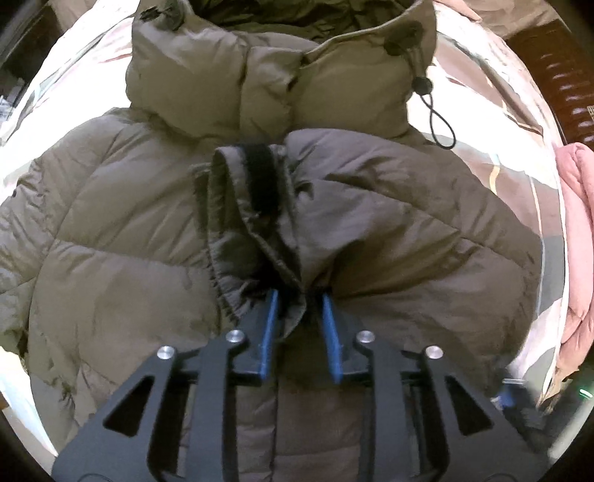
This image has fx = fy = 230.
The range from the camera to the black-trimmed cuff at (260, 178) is 10.8 cm.
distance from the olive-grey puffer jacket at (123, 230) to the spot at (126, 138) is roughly 7.7 cm
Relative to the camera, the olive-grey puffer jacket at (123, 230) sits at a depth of 12.8 cm.
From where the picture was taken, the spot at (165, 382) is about 5.3 cm away.
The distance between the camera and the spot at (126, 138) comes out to 13.3 cm.
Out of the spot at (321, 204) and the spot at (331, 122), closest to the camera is the spot at (321, 204).
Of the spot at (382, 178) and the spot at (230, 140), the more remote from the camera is the spot at (230, 140).
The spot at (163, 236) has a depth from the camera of 13.5 cm.
